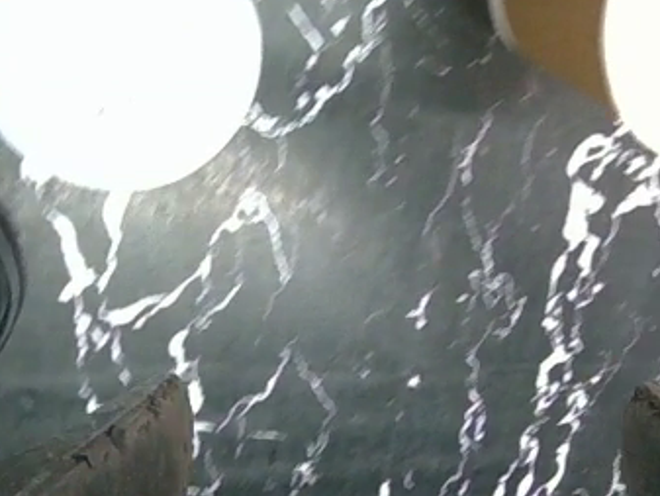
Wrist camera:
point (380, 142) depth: 0.325 meters
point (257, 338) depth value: 0.338 meters
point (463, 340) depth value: 0.373 meters
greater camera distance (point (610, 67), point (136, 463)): Point (610, 67)
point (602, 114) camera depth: 0.354 meters
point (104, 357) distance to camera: 0.320 meters
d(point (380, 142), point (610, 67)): 0.106 meters
